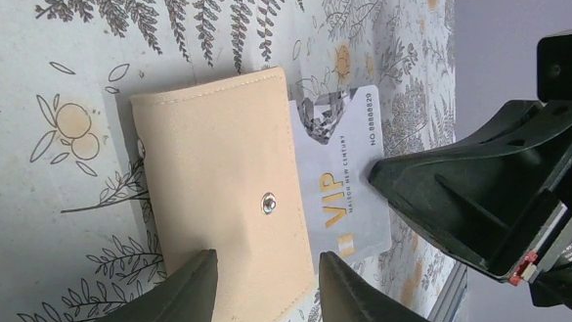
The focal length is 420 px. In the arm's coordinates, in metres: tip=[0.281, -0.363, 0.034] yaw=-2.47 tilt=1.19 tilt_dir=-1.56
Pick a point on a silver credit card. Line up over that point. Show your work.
Silver credit card: pixel (336, 119)
Going straight down, the gripper lands at: (236, 254)
Error right in the image ≈ 0.060 m
Error up in the image ≈ 0.057 m
Image right, in the arm's axes = (cos(yaw), sin(yaw)) = (cos(-2.47), sin(-2.47)) = (-0.783, -0.622)
Image up, in the arm's axes = (-sin(yaw), cos(yaw)) = (0.622, -0.783)
Move = error right * image right + error up * image up = 0.060 * (-0.783, -0.622) + 0.057 * (0.622, -0.783) = (-0.012, -0.082) m
Goal = tip + move = (0.281, -0.363) + (-0.012, -0.082) = (0.269, -0.445) m
Length of the move = sqrt((-0.012)^2 + (-0.082)^2) = 0.083 m
Lined up before the move (within 0.02 m)? 0.083 >= 0.02, so no
